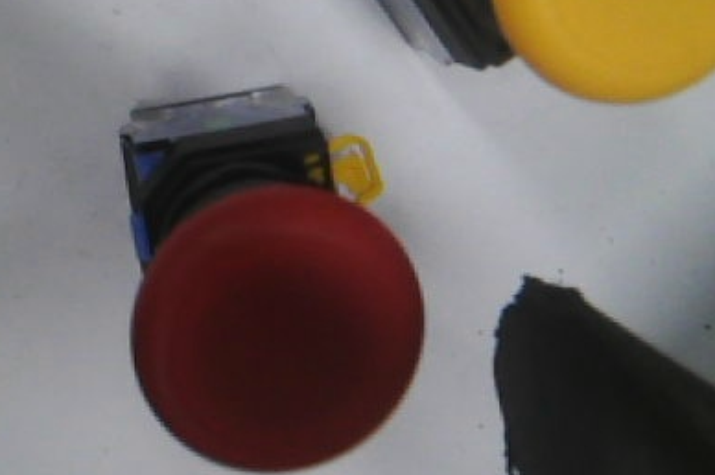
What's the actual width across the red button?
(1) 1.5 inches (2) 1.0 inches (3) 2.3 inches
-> 1
